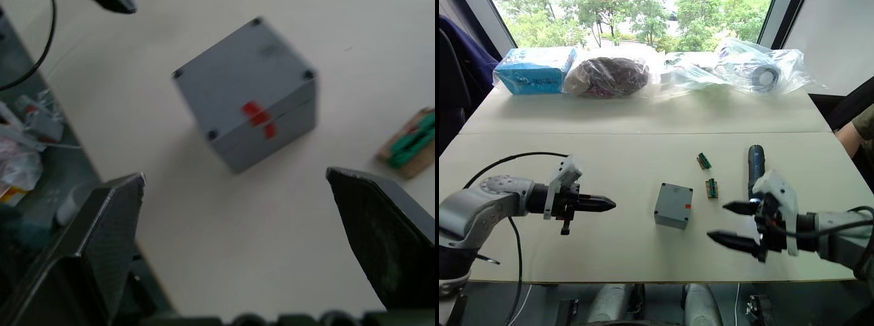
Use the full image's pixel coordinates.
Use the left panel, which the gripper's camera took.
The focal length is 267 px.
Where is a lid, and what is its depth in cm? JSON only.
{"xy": [241, 68], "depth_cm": 17.2}
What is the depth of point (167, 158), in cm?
23.7
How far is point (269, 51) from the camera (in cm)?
17.1
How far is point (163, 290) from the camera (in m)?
0.194
